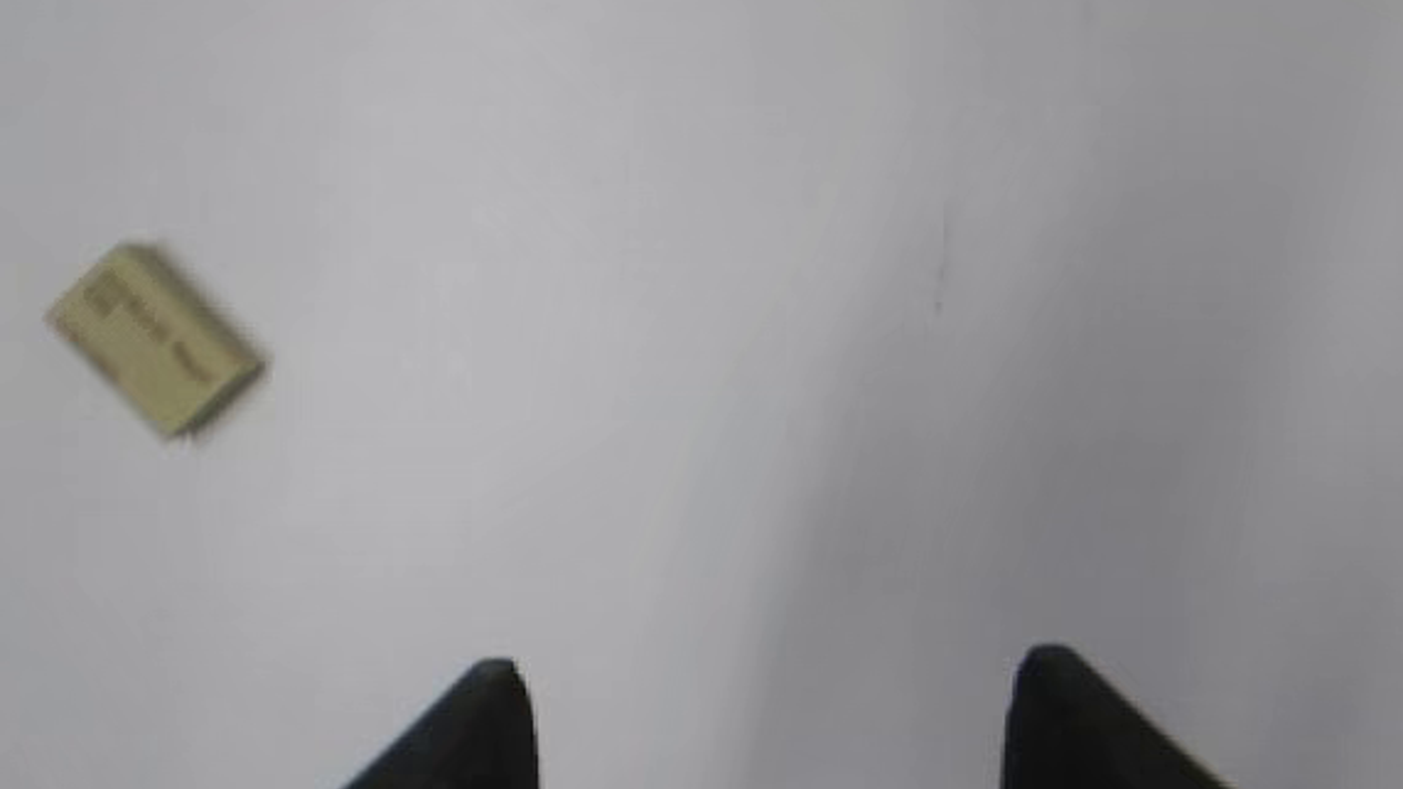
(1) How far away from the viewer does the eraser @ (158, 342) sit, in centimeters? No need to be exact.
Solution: Around 23 cm
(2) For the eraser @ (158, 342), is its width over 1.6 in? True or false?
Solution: False
